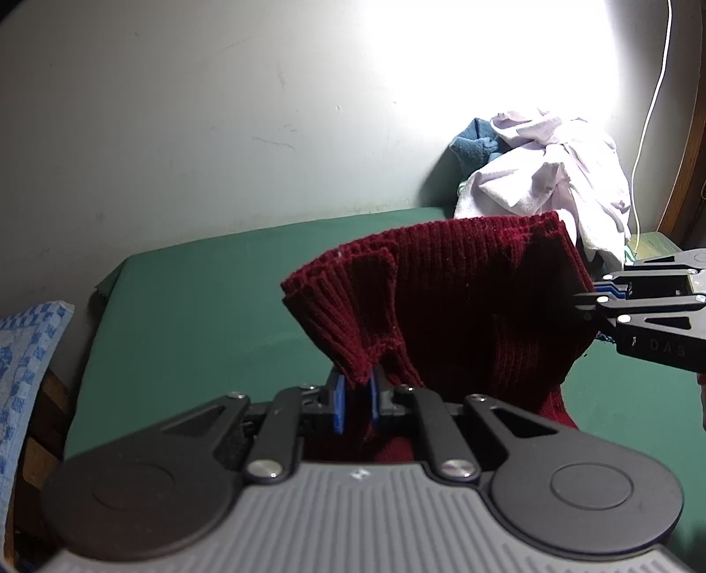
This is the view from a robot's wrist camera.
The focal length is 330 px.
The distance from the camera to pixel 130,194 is 38 centimetres.
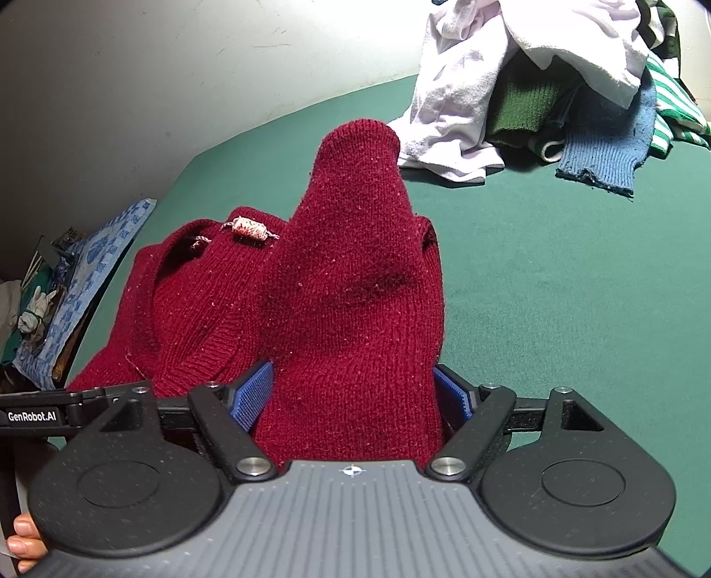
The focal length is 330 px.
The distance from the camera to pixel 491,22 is 19 centimetres.
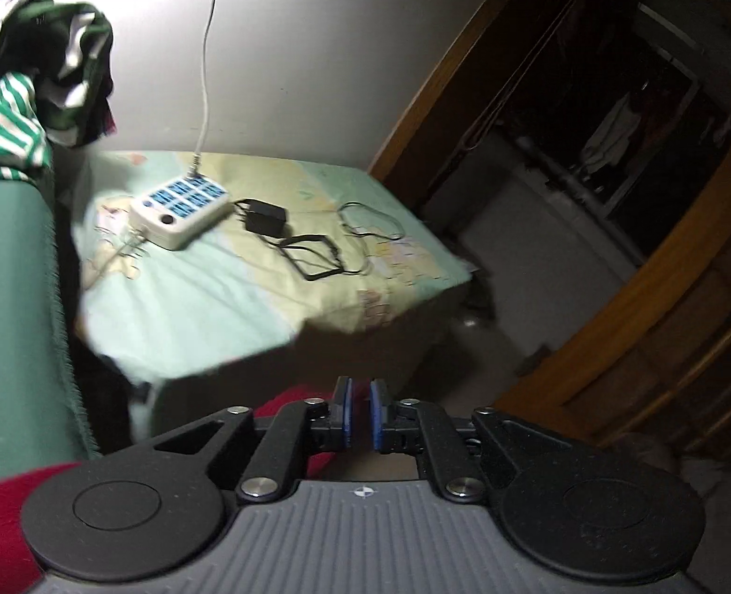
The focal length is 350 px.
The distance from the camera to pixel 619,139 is 134 centimetres.
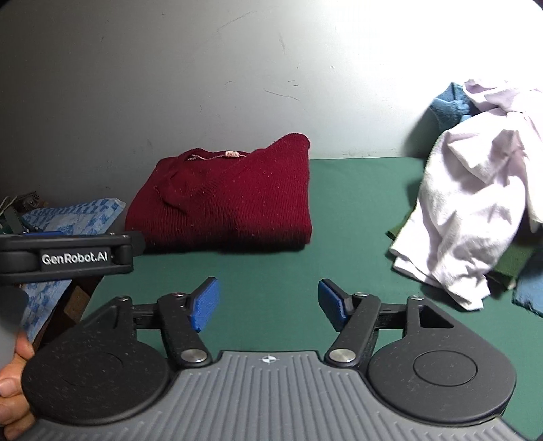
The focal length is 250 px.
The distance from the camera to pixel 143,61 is 36 centimetres.
